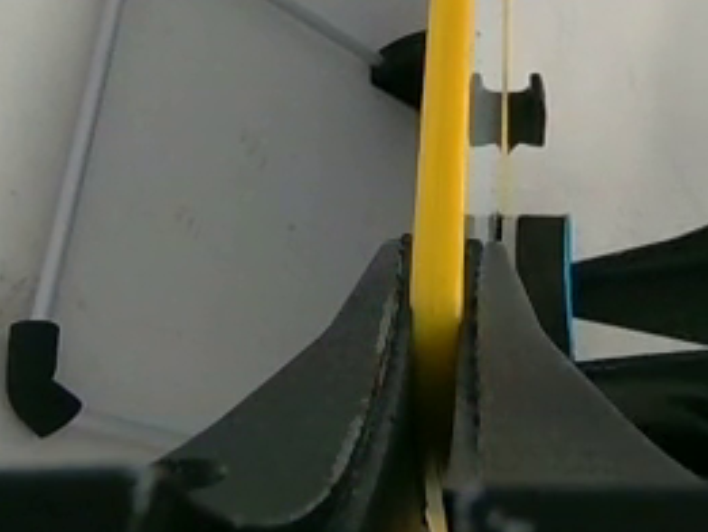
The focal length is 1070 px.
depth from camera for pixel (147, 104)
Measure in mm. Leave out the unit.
301
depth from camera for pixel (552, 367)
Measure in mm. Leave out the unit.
100
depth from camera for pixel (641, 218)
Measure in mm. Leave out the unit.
475
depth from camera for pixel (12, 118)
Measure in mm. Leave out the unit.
271
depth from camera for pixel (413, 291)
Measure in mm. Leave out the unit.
122
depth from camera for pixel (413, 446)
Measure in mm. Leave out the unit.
99
